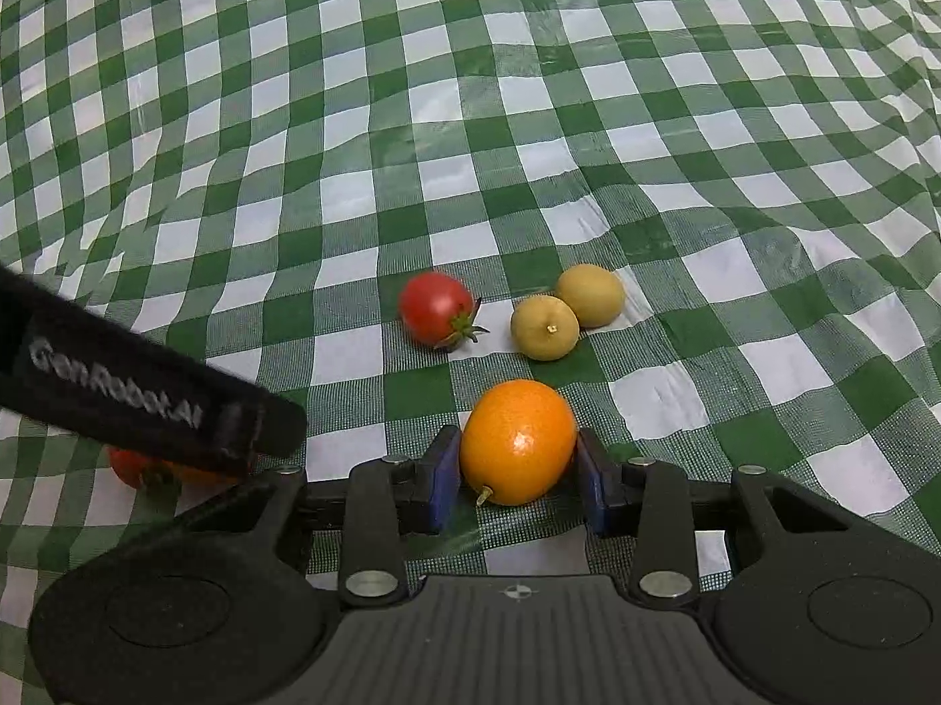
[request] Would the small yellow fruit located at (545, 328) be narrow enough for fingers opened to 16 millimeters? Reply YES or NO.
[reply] NO.
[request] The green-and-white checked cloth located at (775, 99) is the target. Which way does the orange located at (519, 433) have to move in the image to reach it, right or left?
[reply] Right.
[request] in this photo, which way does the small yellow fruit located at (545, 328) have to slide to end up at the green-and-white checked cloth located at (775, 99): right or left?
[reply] Right.
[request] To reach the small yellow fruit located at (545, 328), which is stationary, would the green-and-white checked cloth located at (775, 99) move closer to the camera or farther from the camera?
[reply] Closer.
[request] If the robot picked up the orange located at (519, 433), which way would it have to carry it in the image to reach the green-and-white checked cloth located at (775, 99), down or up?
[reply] Up.
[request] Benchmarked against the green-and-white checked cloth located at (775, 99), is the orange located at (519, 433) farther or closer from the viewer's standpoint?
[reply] Closer.
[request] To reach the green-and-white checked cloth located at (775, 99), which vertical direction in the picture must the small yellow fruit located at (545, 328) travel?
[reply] Up.
